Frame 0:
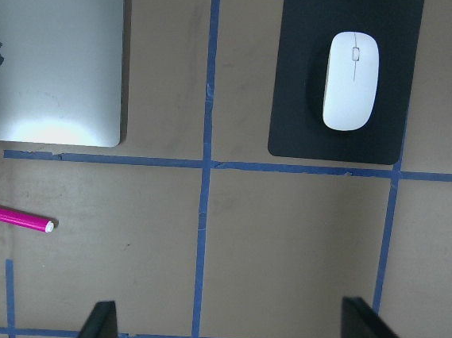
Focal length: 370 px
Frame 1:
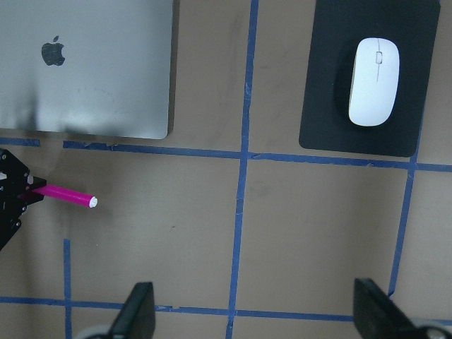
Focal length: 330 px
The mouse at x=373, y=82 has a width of 0.060 m.
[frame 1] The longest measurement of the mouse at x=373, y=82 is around 0.113 m.
